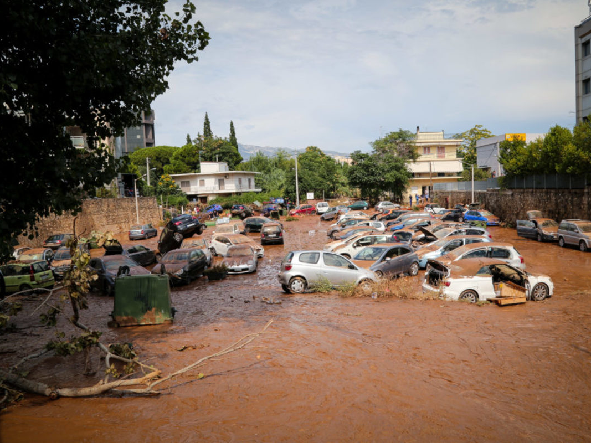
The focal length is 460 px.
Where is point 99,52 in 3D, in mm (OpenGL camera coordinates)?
(-3397, 2937, -8035)

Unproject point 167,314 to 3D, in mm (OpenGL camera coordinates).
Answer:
(-3301, -2398, -11921)

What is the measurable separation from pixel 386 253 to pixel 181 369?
12323 millimetres

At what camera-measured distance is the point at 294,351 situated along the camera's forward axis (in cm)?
934

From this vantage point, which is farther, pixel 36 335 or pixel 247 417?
pixel 36 335

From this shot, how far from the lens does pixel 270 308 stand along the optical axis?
545 inches

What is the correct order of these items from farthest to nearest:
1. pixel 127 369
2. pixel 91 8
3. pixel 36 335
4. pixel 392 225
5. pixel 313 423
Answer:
pixel 392 225, pixel 36 335, pixel 91 8, pixel 127 369, pixel 313 423

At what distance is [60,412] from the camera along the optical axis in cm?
647

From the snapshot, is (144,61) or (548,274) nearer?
(144,61)

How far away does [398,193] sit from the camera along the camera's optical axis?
64.9m

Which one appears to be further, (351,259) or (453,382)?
(351,259)

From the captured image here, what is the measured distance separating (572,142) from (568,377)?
90.8ft

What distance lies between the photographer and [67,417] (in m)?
6.32

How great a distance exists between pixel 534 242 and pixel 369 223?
10965 mm

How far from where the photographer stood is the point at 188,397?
23.4 feet

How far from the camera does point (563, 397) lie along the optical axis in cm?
712

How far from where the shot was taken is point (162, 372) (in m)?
8.07

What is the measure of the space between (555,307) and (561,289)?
349 centimetres

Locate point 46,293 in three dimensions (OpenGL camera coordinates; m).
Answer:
(-9.95, -2.87, -18.61)

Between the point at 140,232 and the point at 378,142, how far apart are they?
37.9 meters

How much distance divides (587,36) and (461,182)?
20.3m

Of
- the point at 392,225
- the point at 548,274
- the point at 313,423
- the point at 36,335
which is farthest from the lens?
the point at 392,225

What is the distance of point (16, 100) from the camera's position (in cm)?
818
